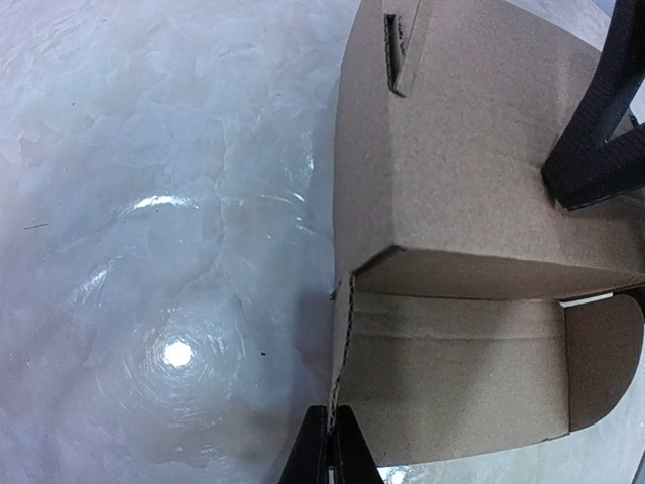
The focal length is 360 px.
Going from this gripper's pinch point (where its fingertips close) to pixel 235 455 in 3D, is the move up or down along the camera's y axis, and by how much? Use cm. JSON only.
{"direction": "down", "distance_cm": 1.8}

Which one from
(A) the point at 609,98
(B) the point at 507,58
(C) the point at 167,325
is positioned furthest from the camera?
(C) the point at 167,325

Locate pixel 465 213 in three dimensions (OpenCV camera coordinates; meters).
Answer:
(0.029, -0.006, 0.068)

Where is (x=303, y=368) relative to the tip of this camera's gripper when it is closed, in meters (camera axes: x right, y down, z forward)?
(-0.008, -0.010, 0.017)

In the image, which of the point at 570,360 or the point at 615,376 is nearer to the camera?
the point at 615,376

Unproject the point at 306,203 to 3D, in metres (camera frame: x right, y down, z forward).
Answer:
(-0.006, -0.014, 0.129)

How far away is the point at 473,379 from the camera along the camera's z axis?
0.381 feet

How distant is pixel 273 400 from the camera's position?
0.350 ft

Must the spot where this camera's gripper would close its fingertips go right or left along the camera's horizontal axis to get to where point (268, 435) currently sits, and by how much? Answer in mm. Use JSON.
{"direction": "left", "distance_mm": 19}

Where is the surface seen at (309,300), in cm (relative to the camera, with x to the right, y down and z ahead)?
(-0.5, 2.0, 11.9)

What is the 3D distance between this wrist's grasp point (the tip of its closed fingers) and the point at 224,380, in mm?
36

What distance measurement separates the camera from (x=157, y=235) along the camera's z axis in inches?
4.54

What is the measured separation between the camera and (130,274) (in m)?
0.110

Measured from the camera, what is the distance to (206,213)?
0.121 meters

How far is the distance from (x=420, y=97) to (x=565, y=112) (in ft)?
0.176

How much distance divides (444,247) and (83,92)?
0.161 m

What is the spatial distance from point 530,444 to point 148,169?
0.188m

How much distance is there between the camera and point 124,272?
109mm

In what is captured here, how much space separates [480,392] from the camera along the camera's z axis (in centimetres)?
11.5

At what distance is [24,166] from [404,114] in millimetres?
149

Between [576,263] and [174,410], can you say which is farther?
[174,410]

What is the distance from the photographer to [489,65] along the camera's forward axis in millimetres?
84

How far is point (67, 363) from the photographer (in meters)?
0.096

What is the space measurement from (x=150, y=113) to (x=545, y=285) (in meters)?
0.159

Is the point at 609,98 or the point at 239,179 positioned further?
the point at 239,179

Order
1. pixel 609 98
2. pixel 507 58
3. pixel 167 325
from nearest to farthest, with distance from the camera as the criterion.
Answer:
1. pixel 609 98
2. pixel 507 58
3. pixel 167 325

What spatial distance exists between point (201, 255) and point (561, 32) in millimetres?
162
